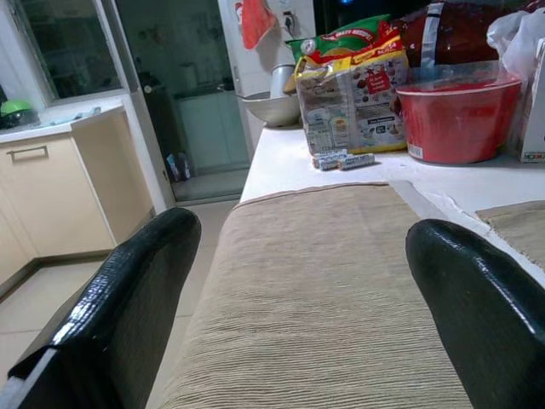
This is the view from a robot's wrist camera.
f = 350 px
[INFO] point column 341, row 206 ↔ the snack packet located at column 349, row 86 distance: 191 millimeters
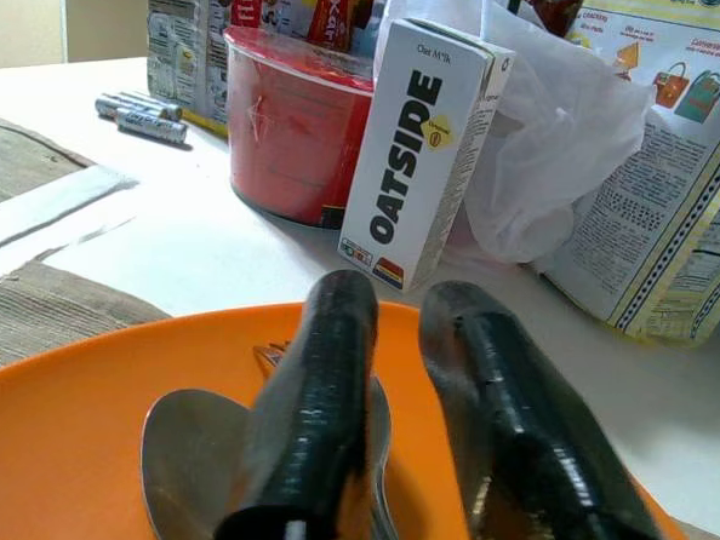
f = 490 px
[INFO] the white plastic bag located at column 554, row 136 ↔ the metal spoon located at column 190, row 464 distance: 189 millimeters
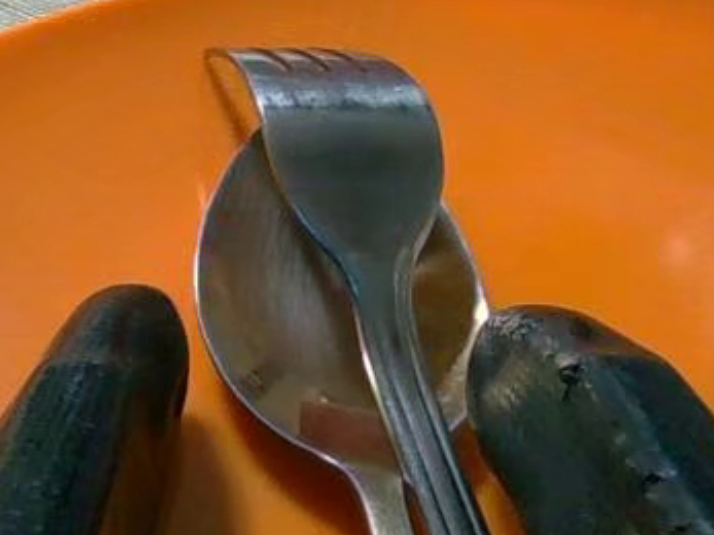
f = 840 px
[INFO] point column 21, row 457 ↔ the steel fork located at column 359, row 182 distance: 64 millimeters
